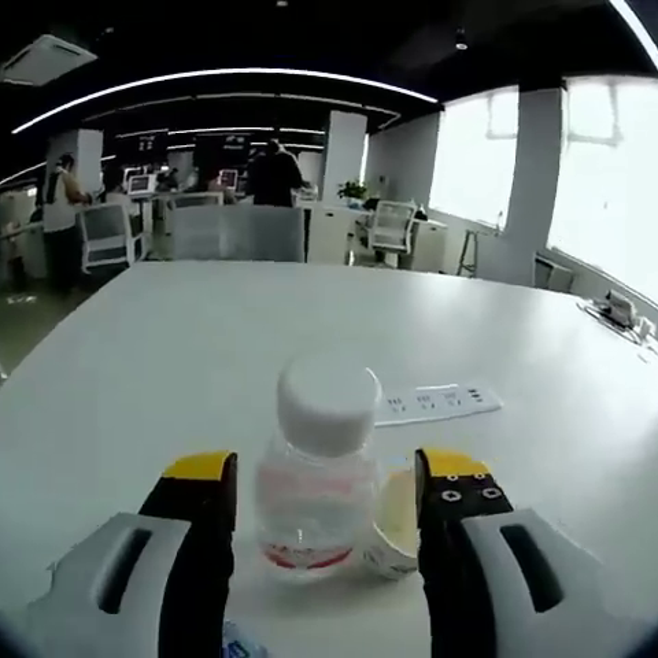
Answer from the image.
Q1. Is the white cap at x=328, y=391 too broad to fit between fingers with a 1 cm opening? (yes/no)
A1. yes

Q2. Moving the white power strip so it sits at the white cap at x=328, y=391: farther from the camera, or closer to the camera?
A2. closer

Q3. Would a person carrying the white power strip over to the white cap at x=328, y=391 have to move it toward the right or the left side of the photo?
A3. left

